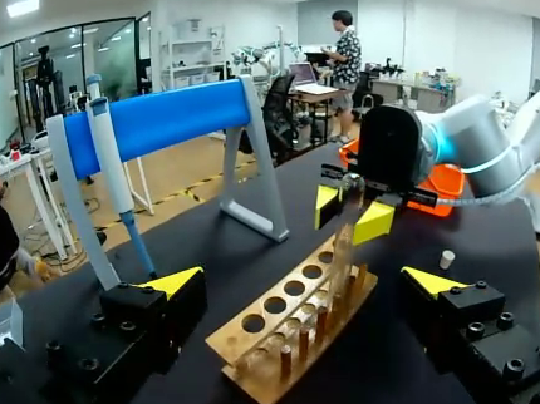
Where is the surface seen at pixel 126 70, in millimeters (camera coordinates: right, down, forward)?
(-3176, -2669, 4603)

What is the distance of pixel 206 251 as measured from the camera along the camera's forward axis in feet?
1.470

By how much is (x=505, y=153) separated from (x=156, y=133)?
48.5 centimetres

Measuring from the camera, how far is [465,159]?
0.321 metres

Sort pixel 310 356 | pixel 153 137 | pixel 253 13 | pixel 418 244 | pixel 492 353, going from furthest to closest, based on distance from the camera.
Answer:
pixel 253 13 → pixel 418 244 → pixel 153 137 → pixel 310 356 → pixel 492 353

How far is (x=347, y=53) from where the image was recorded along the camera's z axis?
247.4 cm

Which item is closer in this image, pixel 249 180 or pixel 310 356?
pixel 310 356

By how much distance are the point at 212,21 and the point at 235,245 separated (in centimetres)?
513.1

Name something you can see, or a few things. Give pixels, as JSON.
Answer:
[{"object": "rack", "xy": [288, 326]}]

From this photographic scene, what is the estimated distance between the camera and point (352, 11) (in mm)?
4326

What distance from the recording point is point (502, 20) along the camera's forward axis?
2.393 m

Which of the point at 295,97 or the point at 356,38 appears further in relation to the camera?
the point at 356,38

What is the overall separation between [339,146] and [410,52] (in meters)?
4.647

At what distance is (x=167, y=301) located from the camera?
8.1 centimetres

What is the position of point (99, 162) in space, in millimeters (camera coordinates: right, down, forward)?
(-176, -35, 232)

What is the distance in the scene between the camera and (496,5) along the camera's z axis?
7.457 feet

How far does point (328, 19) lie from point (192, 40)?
3038 millimetres

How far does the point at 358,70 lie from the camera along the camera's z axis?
2.598 meters
